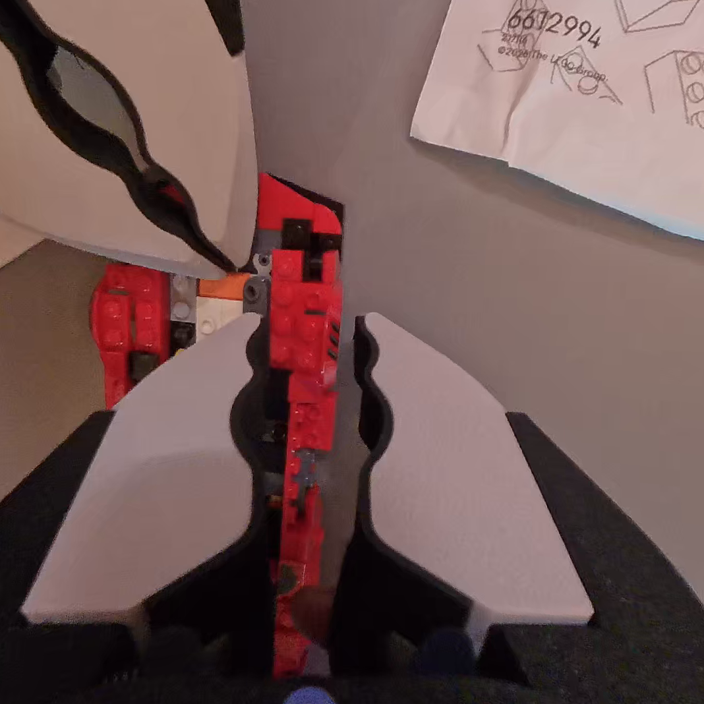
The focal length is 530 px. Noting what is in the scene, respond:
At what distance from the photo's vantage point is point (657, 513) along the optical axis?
0.165m

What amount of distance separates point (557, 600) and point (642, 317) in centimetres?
10.9

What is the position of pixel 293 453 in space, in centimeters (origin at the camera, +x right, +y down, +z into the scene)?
(-1.8, 3.0, 15.1)

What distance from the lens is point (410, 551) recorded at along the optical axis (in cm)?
7.0

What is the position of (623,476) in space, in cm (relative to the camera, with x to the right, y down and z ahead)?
(7.9, 3.7, 16.3)

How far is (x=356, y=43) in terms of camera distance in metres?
0.143

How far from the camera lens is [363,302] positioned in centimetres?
16.0

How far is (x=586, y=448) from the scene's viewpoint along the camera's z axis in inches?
6.39

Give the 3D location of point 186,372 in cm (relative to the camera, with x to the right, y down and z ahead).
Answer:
(-3.3, 0.4, 10.1)

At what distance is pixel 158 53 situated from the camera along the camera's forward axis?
0.094m

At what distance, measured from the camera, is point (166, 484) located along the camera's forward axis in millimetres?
77

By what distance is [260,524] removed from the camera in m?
0.073

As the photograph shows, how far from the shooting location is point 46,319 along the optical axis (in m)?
0.175

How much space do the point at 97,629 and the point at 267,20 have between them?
14.9 cm
